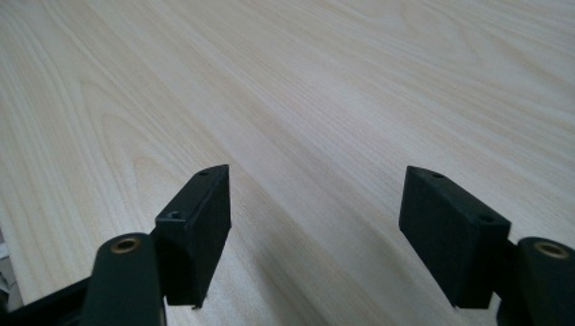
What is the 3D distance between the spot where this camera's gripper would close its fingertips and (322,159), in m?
0.028

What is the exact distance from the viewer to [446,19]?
6.83 inches

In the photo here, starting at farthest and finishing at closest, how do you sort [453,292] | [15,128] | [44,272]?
[15,128], [44,272], [453,292]

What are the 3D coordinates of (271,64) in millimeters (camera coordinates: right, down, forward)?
(-9, -58, 174)

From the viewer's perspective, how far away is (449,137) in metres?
0.134

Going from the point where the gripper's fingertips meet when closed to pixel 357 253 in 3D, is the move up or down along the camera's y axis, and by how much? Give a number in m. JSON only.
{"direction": "down", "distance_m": 0.029}

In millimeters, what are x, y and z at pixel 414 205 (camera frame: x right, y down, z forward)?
(38, 13, 88)

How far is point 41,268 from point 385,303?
0.477 feet

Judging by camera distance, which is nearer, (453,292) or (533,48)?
(453,292)

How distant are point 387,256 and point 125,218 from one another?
0.381ft

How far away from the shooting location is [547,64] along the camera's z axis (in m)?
0.147

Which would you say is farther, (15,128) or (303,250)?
(15,128)

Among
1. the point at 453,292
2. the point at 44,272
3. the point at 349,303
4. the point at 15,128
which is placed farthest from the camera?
the point at 15,128

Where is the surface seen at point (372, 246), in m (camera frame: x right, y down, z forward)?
(0.033, 0.033, 0.115)

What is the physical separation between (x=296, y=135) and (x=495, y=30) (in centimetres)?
12.9

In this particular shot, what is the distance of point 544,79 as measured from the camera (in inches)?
5.64

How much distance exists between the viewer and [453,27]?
0.555 ft

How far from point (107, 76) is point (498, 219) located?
21.4 cm

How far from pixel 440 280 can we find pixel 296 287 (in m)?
0.054

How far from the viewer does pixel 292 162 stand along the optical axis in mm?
139

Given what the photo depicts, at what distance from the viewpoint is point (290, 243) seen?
0.120m

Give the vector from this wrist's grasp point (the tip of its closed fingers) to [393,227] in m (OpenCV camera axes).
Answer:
(0.034, 0.019, 0.005)

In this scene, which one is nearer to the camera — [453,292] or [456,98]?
[453,292]

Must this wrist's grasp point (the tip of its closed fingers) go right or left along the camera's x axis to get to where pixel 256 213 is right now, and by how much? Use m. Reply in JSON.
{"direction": "left", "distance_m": 0.022}

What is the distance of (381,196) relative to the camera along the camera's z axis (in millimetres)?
125

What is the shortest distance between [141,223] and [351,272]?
0.094m

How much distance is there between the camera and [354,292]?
10.8cm
